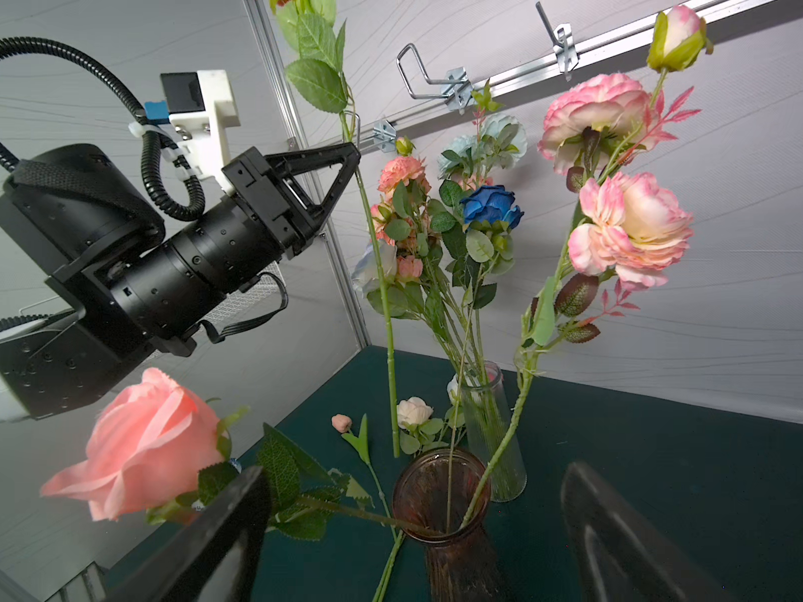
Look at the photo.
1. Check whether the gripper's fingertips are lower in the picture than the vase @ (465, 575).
no
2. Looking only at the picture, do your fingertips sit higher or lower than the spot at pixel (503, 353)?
lower
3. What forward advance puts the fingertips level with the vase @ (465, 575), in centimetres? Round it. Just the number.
12
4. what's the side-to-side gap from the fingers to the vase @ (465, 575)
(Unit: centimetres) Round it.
right: 5
